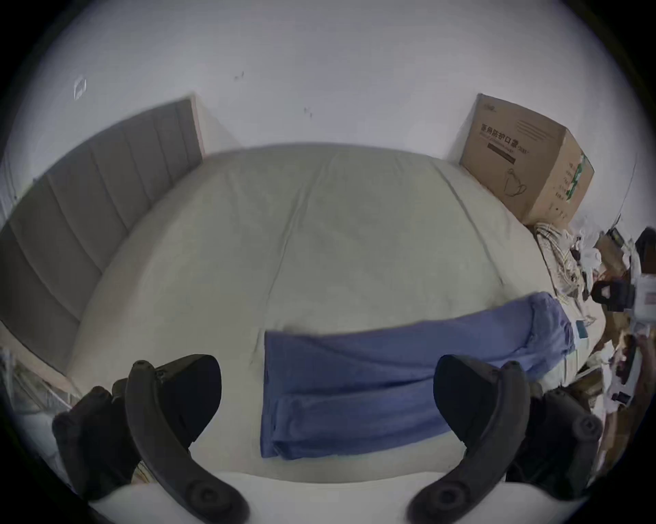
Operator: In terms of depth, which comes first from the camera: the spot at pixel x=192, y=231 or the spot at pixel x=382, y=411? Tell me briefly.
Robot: Looks like the spot at pixel x=382, y=411.
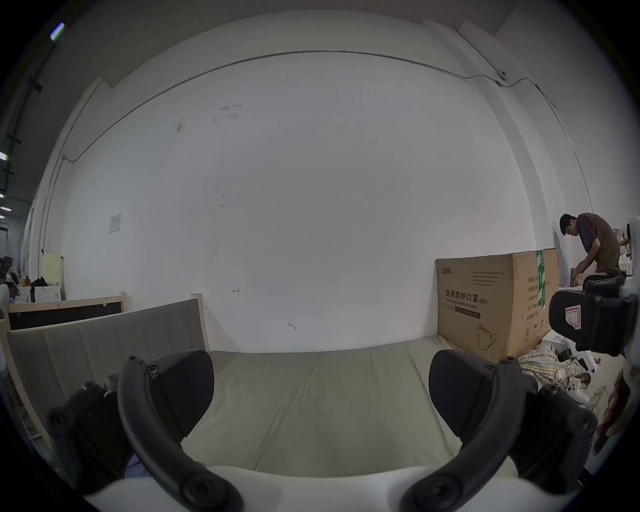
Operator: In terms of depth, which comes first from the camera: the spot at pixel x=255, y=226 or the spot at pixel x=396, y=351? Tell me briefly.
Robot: Looks like the spot at pixel x=396, y=351.
